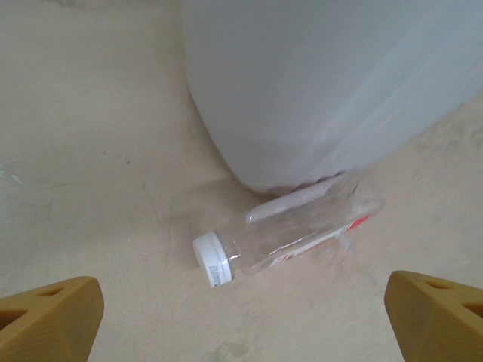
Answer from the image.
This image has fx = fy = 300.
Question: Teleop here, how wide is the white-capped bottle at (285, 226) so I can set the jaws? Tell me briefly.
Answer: roughly 4.5 centimeters

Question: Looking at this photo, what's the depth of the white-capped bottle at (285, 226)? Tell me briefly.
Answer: It's 22.7 centimeters away.

